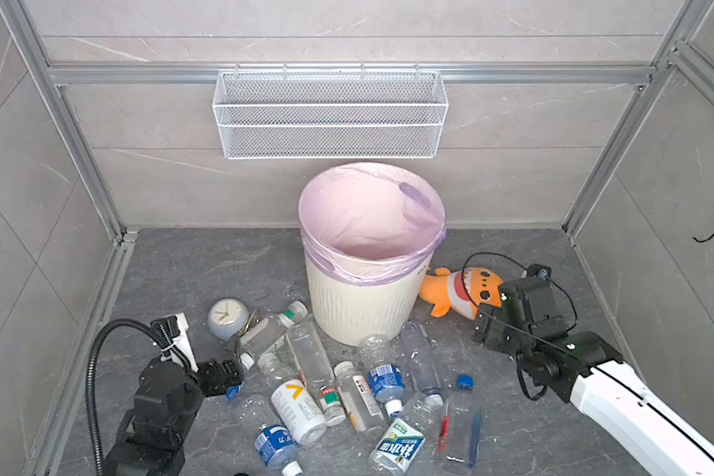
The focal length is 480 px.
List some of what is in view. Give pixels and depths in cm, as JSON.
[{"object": "cream ribbed waste bin", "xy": [343, 310], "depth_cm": 90.0}, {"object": "tall clear green-cap bottle", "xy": [304, 341], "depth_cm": 101.4}, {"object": "white wire mesh basket", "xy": [252, 122], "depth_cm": 95.2}, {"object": "pink plastic bin liner", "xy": [363, 224], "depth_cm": 102.9}]
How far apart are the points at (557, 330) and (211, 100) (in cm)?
68.0
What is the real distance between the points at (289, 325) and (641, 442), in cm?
66.1
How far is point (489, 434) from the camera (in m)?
0.896
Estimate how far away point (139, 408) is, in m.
0.587
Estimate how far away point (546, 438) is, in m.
0.889
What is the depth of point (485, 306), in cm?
76.9
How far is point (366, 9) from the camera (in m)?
0.849
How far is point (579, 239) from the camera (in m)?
1.258
